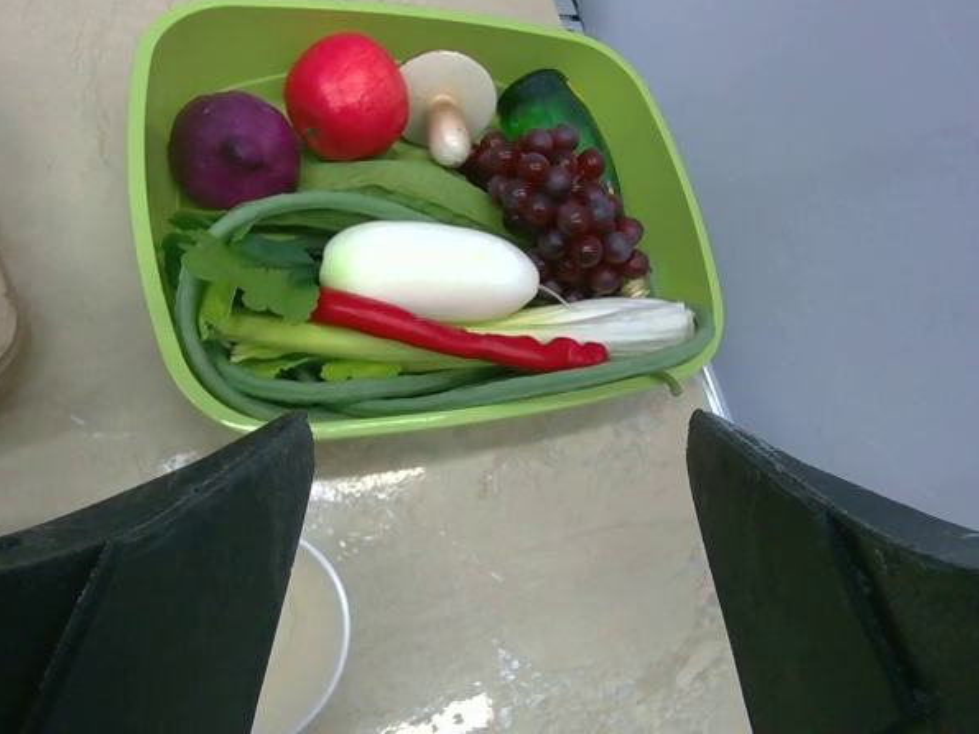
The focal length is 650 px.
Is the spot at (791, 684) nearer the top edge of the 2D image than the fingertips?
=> no
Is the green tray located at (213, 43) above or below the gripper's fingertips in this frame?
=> above
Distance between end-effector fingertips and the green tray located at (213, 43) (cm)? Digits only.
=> 36.4
